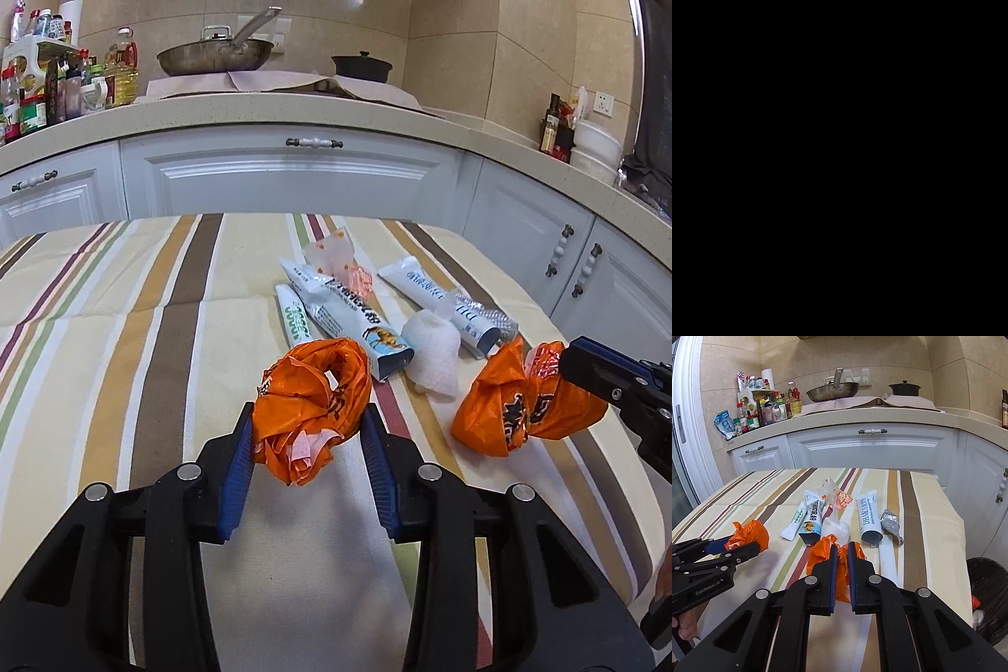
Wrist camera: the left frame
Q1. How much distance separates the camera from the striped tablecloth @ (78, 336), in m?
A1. 0.192 metres

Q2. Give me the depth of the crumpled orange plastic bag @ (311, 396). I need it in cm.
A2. 10.8 centimetres

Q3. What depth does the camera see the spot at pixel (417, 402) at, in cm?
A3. 19.7 centimetres

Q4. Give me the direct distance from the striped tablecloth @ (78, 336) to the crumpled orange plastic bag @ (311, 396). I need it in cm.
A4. 21.3 centimetres

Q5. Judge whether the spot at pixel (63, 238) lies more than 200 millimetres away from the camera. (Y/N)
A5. Y

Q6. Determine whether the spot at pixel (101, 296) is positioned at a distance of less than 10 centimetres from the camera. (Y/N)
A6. N

